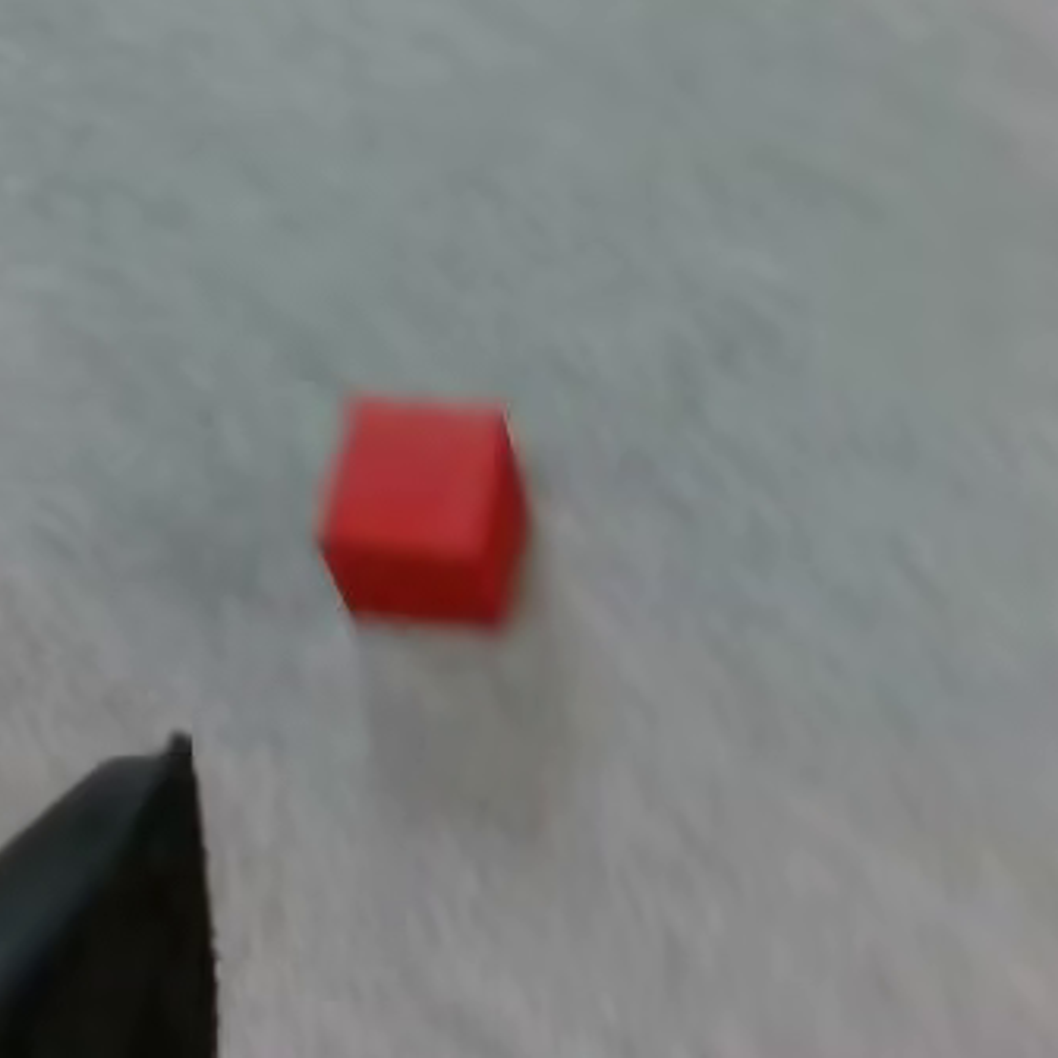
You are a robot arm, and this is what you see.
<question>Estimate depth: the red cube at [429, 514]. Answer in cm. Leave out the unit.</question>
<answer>44.0</answer>
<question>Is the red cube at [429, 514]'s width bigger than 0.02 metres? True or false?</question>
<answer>true</answer>
